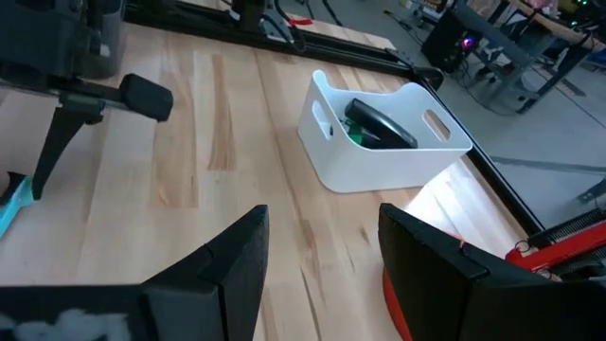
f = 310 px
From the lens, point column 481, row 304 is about 6.1 cm away.
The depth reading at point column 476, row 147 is 52.8 cm.
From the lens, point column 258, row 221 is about 9.3 cm away.
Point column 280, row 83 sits 48.6 cm from the camera.
